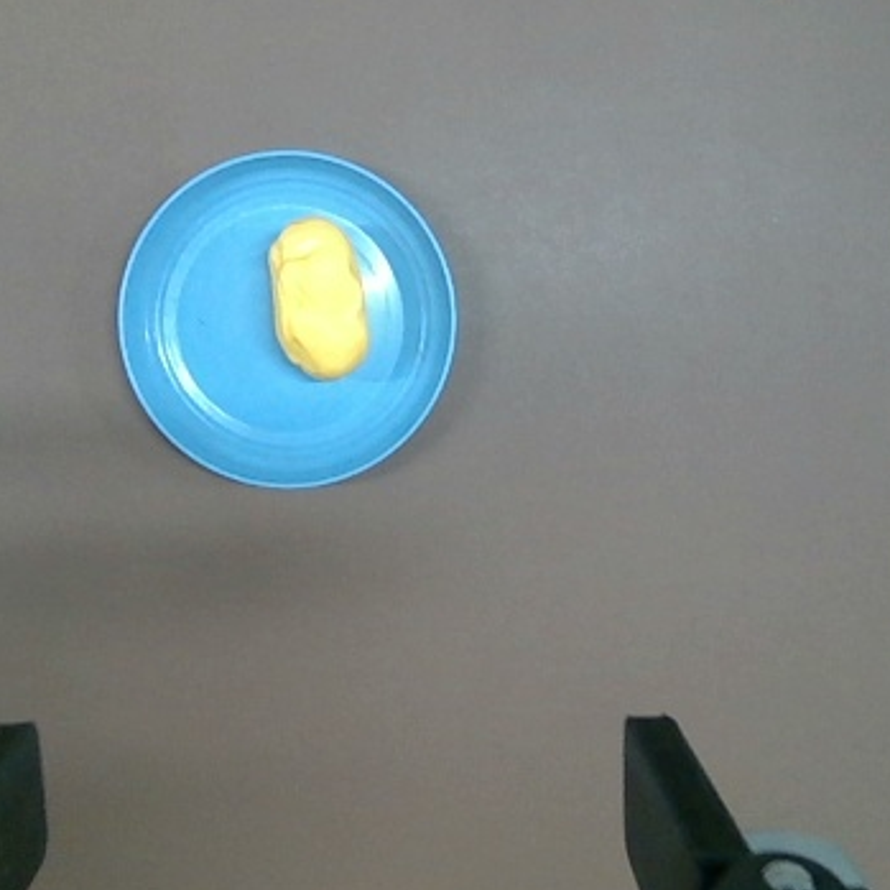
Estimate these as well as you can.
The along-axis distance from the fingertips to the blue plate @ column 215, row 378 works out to 43 cm.
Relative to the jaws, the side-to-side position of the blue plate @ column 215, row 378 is 10 cm to the left.
